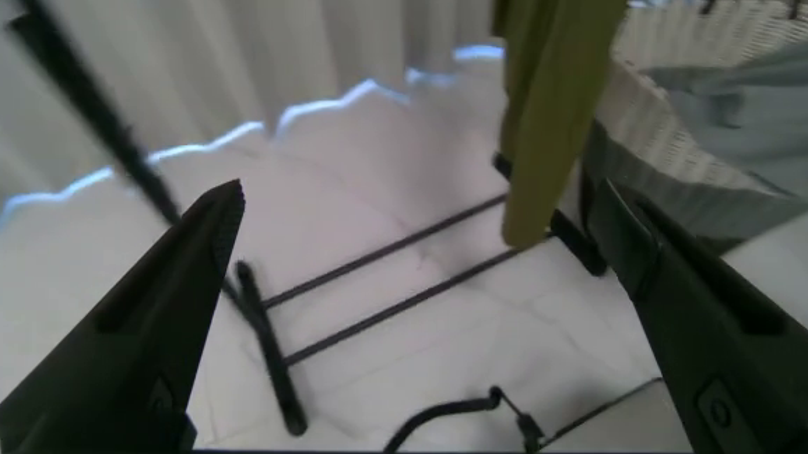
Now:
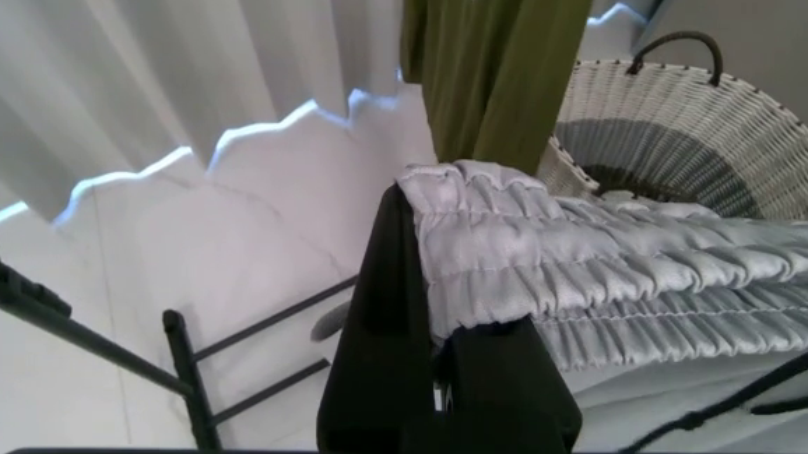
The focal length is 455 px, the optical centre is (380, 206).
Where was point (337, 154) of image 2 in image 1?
[397, 127]
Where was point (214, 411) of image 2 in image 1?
[286, 353]
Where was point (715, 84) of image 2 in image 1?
[793, 17]
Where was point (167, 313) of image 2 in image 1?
[238, 264]
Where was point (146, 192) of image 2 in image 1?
[217, 161]
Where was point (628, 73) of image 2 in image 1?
[700, 13]
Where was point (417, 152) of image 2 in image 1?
[473, 124]
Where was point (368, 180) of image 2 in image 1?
[428, 150]
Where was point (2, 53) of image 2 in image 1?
[103, 18]
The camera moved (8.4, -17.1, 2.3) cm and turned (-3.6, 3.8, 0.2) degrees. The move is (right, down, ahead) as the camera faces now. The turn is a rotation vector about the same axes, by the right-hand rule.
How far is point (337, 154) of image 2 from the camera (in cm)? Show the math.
Same point in image 1: (397, 127)
Lens distortion: small
Without the rotation = (397, 127) rotated by (3.6, -3.8, -0.2) degrees = (366, 97)
Shift in y = 97 - 154 = -57 px
Pixels from centre = 97 - 206 = -109 px
Depth = (focal length × move down - pixels from centre × move ahead) / shift = (455 × (-17.1) - (-109) × 2.3) / (-57) = (-7780.5 - (-250.7)) / (-57) = -7529.8 / (-57) = 132.1 cm
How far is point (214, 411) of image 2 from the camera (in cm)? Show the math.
Same point in image 1: (286, 353)
Lens distortion: small
Without the rotation = (286, 353) rotated by (3.6, -3.8, -0.2) degrees = (257, 324)
Shift in y = 324 - 411 = -87 px
Pixels from centre = 324 - 206 = 118 px
Depth = (focal length × move down - pixels from centre × move ahead) / shift = (455 × (-17.1) - 118 × 2.3) / (-87) = (-7780.5 - 271.4) / (-87) = -8051.9 / (-87) = 92.6 cm
